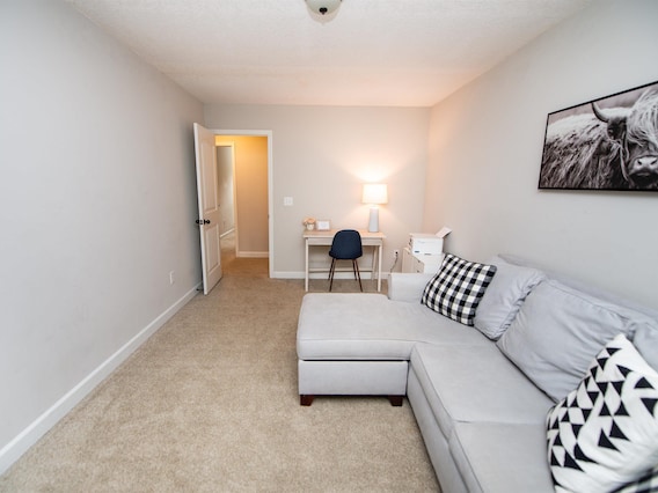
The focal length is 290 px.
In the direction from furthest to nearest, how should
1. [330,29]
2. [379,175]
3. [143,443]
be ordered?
[379,175] → [330,29] → [143,443]

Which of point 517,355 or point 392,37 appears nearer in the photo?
point 517,355

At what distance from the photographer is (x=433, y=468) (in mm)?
1342

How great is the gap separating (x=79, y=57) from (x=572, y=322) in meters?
2.94

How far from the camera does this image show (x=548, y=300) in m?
1.44

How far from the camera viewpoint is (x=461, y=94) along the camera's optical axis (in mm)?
2967

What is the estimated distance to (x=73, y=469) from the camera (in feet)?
4.17

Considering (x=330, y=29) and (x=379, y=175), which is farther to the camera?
(x=379, y=175)

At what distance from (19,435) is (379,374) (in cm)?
185

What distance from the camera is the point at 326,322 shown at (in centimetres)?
184

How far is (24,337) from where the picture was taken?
4.43 ft

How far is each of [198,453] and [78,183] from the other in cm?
167

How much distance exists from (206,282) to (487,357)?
292 centimetres

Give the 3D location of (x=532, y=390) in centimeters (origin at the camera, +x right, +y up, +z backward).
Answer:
(89, -64, -132)

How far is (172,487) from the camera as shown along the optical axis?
1219 mm

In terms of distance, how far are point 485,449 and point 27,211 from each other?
2.23 metres

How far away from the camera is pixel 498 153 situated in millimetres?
2394

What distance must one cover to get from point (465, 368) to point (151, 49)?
2.98 m

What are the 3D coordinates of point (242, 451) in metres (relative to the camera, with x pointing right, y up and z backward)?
(-0.43, -1.02, -1.41)

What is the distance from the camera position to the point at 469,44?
6.89 ft

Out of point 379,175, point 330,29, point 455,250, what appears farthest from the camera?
point 379,175

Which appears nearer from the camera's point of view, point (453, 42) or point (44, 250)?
point (44, 250)

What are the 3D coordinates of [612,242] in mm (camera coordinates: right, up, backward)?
(1398, 20, -1513)
